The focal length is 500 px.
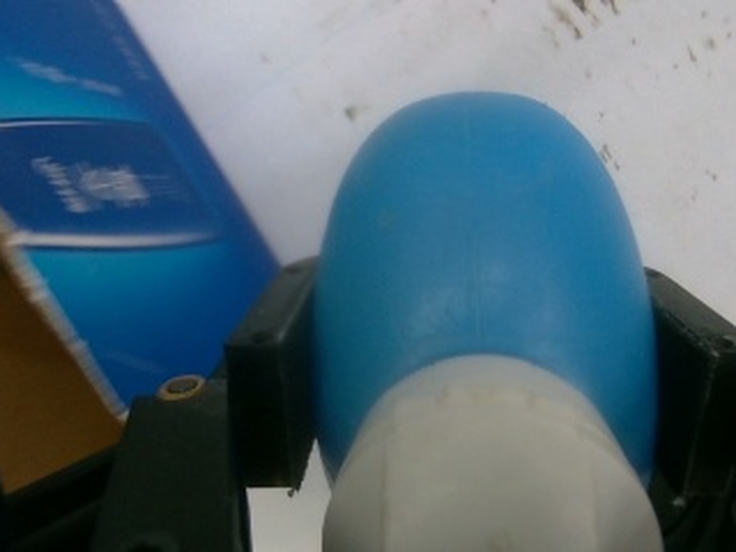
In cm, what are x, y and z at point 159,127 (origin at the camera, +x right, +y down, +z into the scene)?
(-10.6, -7.6, 26.6)

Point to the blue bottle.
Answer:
[481, 277]

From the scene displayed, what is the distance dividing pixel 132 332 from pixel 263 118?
16.4cm

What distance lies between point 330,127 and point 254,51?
0.060m

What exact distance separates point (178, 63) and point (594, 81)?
23.6cm

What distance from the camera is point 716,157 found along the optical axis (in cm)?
25.3

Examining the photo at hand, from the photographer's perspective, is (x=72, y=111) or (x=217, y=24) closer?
(x=72, y=111)

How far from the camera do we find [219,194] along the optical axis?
0.289m

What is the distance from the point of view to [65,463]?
0.242 metres

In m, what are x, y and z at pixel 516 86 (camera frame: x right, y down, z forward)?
(0.081, -0.104, 0.266)

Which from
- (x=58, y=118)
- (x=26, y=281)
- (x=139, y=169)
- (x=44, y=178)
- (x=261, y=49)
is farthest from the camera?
(x=261, y=49)

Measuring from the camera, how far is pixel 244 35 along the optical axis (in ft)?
0.951

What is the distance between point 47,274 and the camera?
0.159 metres

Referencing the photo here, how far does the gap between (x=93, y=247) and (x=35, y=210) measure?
0.066 ft

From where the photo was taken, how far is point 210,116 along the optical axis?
0.302 meters

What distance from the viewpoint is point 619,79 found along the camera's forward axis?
255mm

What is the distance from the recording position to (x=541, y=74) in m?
0.262

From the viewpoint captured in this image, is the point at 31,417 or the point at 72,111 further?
the point at 31,417
